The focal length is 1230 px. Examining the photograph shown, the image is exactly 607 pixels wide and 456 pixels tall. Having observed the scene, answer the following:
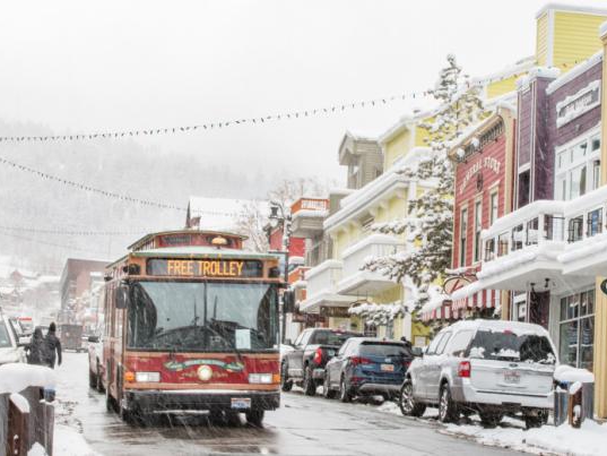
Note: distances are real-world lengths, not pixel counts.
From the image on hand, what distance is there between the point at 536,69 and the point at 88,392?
13.5 m

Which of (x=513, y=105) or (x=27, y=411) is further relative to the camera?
(x=513, y=105)

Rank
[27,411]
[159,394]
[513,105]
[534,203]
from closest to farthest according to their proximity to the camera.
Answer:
[27,411]
[159,394]
[534,203]
[513,105]

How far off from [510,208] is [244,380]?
15238 mm

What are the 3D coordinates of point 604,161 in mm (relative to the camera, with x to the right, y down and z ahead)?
(6412, -1422, 26063)

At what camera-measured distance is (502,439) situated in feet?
60.1

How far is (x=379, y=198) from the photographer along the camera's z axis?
47748 millimetres

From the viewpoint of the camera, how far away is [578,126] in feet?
92.5

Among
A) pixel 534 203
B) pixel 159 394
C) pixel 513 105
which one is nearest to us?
pixel 159 394

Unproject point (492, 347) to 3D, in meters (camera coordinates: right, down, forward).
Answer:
(3.24, 2.06, 20.99)

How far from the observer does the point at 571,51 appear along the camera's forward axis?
34.8 metres

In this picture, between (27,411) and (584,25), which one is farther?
(584,25)

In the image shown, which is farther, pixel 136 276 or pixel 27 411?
pixel 136 276

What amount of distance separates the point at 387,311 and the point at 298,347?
4525 millimetres

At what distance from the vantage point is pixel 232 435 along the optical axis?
17.8 m

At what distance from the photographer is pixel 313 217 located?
61.3 m

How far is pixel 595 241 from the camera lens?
22014 mm

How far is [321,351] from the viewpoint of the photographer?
33.3 m

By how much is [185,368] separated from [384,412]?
8.04m

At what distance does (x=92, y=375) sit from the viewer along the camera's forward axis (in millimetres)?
30568

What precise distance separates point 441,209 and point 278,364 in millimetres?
21313

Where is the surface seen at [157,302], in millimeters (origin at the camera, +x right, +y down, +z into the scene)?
(-2243, 1148, 18889)

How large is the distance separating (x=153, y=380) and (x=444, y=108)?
2187cm
